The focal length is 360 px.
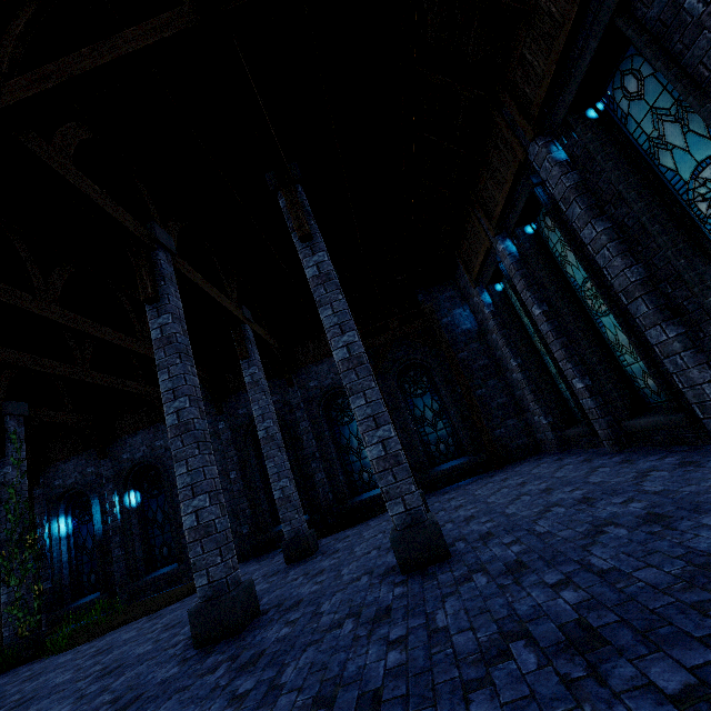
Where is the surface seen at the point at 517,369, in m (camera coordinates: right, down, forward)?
(5.11, 0.44, 11.23)

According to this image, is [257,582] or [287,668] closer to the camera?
[287,668]

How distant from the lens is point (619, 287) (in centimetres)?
577

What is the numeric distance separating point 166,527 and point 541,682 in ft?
48.9

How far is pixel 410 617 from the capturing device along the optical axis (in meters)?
3.49

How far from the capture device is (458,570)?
4.23 metres

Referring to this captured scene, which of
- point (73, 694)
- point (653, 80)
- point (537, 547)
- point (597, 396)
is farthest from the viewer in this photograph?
point (597, 396)

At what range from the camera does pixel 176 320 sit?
656 cm

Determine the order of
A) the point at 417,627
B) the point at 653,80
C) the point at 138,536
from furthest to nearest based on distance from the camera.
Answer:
1. the point at 138,536
2. the point at 653,80
3. the point at 417,627

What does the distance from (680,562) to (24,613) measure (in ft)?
46.2

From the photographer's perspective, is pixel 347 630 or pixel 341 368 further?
pixel 341 368

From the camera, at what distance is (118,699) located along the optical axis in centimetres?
418

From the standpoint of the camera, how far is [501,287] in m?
11.2

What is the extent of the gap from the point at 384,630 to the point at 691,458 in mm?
5099

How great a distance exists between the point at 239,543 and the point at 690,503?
12804 millimetres

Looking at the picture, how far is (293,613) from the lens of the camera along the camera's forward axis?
4891 millimetres

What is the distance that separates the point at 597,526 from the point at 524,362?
7.78 meters

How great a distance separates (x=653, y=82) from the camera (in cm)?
458

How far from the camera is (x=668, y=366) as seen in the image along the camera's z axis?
5.41 meters

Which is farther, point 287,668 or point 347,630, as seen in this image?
point 347,630

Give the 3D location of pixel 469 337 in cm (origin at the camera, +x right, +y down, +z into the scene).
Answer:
(429, -69, 1341)

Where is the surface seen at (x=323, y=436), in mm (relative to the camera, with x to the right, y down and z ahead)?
(-1151, 2928, 12922)

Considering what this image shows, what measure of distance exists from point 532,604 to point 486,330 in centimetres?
1091
